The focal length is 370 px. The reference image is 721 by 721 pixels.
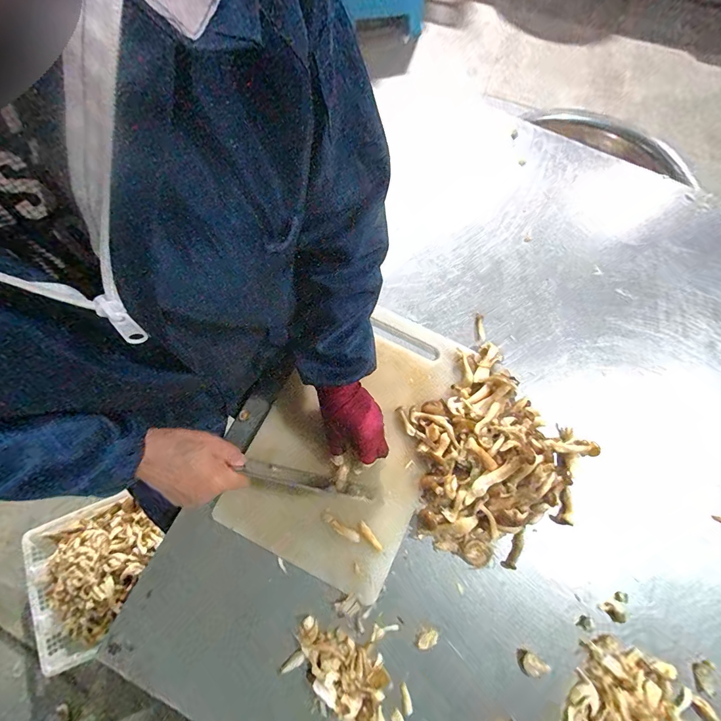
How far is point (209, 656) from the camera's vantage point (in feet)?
1.530

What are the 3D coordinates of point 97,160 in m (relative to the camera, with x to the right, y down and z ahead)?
(-0.095, -0.072, 0.134)

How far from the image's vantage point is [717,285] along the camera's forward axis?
2.151 ft

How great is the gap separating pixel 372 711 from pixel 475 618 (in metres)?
0.164

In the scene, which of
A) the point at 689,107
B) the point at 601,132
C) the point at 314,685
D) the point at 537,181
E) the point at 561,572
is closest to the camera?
the point at 314,685

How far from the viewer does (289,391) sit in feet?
1.819

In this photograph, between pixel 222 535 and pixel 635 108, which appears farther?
pixel 635 108

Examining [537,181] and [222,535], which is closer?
[222,535]

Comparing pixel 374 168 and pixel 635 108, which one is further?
pixel 635 108

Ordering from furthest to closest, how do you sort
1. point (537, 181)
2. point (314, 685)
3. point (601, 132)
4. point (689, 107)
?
point (689, 107) → point (601, 132) → point (537, 181) → point (314, 685)

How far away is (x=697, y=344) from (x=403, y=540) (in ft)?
1.897

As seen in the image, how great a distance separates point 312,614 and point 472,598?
0.692 feet

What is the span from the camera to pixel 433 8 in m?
1.719

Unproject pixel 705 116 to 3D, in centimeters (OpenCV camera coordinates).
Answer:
(160.4, -113.4, 171.8)

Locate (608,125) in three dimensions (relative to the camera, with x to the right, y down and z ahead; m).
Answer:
(0.741, -0.703, 1.104)

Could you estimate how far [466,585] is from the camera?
19.52 inches

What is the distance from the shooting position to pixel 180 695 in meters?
0.452

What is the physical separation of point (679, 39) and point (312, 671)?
2.946m

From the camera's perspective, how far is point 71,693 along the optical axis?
97.3cm

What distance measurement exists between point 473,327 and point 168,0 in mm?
545

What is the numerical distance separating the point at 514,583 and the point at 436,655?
13.6 centimetres

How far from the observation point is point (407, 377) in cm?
56.9

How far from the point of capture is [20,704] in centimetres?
97.6
